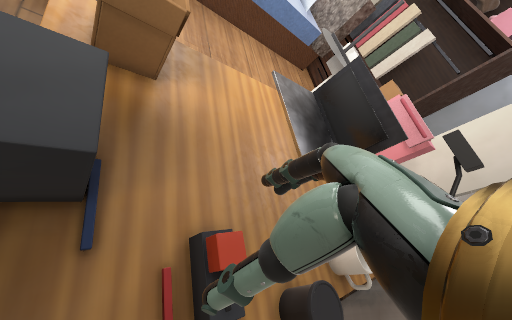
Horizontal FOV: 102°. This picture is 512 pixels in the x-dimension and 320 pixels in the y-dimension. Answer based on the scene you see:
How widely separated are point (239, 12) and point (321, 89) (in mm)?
2139

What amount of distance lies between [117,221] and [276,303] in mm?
332

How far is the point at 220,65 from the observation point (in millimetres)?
663

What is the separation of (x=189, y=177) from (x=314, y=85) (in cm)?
361.8

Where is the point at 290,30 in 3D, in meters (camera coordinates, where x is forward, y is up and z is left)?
(2.863, 1.773, -0.472)

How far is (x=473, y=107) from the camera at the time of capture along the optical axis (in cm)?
325.8

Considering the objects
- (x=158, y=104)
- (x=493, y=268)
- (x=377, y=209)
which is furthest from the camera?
(x=158, y=104)

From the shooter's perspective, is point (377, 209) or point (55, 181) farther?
point (55, 181)

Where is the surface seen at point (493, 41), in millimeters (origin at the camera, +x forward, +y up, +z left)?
(2245, 1272, -2549)

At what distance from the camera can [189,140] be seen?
18.00 inches

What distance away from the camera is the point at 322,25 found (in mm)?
3189

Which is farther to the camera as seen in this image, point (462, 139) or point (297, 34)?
point (297, 34)

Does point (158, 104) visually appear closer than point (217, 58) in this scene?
Yes

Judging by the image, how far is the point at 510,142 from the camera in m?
1.32

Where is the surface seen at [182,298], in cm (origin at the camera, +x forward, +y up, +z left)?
(31.9, -21.1, 11.2)

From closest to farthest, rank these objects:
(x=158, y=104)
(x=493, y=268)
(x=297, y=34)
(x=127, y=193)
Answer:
1. (x=493, y=268)
2. (x=127, y=193)
3. (x=158, y=104)
4. (x=297, y=34)

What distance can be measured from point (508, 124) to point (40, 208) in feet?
7.20

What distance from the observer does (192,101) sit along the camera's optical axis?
0.52 m

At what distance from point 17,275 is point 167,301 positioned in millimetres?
169

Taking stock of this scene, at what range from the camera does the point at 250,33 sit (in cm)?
278.5

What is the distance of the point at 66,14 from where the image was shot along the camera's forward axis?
0.40 metres

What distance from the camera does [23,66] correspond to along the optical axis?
18.9 centimetres

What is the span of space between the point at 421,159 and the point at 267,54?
2.25 meters
